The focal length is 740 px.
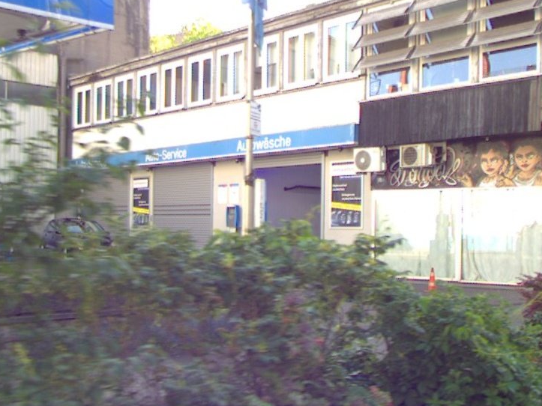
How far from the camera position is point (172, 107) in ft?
82.1

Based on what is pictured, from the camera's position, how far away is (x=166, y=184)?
1028 inches

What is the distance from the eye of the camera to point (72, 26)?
250 cm

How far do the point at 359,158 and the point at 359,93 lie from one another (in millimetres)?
1711

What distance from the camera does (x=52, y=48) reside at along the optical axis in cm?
253

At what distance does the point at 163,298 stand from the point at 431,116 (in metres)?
15.4

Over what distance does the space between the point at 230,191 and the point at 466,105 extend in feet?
28.4

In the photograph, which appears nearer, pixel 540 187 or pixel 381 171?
pixel 540 187

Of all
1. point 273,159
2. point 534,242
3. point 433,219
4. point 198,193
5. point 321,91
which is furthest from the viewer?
point 198,193

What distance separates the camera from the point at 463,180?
1850cm

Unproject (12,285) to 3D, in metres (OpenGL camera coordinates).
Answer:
(-0.96, -0.30, -2.68)

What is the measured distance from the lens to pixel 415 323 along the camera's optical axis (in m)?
4.72

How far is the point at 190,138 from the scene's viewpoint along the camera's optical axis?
80.4ft

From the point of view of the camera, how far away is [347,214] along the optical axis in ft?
66.9

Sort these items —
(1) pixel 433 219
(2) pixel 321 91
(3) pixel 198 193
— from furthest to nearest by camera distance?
(3) pixel 198 193 > (2) pixel 321 91 > (1) pixel 433 219

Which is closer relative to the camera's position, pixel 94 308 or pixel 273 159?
pixel 94 308

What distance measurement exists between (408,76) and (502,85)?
4218 millimetres

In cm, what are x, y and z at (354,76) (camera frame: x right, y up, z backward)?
(212, 313, -1972)

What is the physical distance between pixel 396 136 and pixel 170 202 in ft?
33.0

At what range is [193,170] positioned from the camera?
25.0 meters

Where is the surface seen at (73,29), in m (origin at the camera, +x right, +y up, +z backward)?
(-0.69, 0.58, -2.54)

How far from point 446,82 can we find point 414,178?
2543mm

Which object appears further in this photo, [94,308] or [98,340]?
[98,340]
